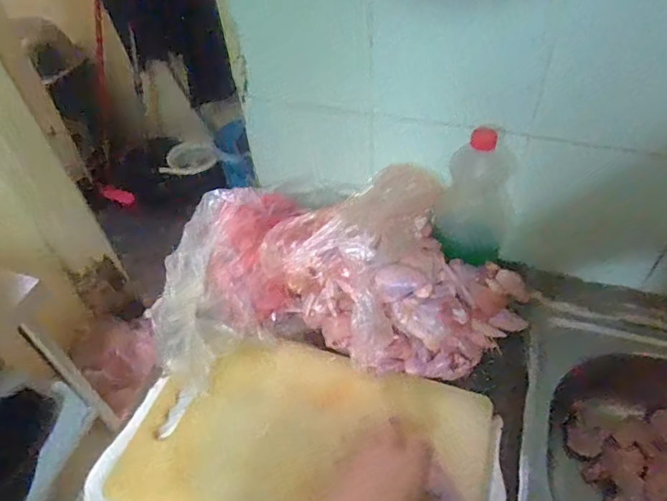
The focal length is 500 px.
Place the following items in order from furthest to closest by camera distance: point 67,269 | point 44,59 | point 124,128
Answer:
point 124,128 > point 44,59 > point 67,269

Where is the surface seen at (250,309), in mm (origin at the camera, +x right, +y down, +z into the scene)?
(-110, 79, 660)

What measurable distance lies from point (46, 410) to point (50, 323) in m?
0.318

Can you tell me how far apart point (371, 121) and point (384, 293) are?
237 millimetres

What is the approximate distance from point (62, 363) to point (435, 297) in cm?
95.3

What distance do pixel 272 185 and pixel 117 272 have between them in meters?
1.019

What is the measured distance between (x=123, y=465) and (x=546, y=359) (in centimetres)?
54.7

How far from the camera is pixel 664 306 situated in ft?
2.234

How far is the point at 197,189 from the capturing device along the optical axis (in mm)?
2171

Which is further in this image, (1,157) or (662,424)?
(1,157)

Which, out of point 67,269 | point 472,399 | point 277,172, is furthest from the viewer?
point 67,269

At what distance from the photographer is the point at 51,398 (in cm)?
116.5

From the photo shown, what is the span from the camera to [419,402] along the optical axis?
607mm

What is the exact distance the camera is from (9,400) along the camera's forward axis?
1112 millimetres

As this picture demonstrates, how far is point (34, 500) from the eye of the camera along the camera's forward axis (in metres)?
1.094

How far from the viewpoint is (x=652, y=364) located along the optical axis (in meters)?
0.726

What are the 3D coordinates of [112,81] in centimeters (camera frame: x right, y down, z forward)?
(-86.3, -65.9, 193.9)

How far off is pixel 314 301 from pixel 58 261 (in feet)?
3.412

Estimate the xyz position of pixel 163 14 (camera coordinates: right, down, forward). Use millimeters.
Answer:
(-632, -874, 1842)

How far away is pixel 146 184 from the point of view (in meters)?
2.129

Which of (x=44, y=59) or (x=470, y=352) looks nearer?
(x=470, y=352)

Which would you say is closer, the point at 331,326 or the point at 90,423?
the point at 331,326

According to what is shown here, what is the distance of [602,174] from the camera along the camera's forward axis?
2.099ft
